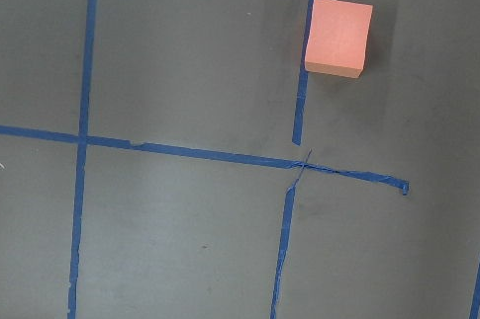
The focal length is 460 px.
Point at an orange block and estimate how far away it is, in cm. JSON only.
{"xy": [339, 25], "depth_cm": 45.5}
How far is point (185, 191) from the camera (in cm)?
54.2
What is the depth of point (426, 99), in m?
0.525
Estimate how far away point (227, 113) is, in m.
0.529
